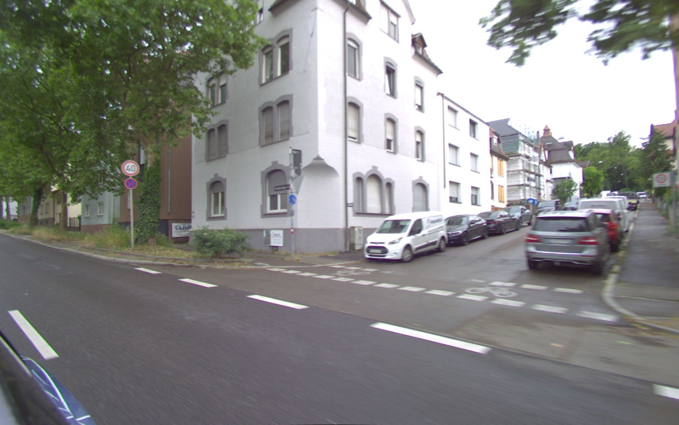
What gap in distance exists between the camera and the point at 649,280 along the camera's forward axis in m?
8.45

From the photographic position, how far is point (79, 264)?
40.3 ft

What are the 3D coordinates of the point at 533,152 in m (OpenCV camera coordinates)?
(29.14, -8.35, 51.61)

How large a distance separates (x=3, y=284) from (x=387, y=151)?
1663 cm

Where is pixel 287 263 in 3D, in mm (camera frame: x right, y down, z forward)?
(-1756, 1893, 13211)

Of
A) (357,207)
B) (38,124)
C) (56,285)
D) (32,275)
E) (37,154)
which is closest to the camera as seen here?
(56,285)

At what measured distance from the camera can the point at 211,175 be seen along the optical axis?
2163cm

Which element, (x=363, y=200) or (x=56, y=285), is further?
(x=363, y=200)

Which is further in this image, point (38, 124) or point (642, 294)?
point (38, 124)

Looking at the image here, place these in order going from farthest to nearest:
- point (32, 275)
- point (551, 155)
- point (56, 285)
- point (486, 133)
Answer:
point (551, 155) > point (486, 133) > point (32, 275) > point (56, 285)

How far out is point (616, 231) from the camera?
9.12 m

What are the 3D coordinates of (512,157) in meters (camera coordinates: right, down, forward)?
(24.93, -7.26, 49.22)

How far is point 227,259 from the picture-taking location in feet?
43.0

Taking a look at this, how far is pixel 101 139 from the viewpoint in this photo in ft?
61.0

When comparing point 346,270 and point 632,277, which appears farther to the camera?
point 346,270

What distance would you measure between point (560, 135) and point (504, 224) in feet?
36.0

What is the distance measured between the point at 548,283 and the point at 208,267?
982 centimetres

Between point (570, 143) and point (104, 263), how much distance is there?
85208 mm

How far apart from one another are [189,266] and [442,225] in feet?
35.3

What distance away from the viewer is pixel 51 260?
13436 mm

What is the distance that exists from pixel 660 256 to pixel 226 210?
19.1 meters

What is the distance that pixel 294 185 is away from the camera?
54.4 ft

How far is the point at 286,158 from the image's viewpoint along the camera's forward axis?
17.0 m
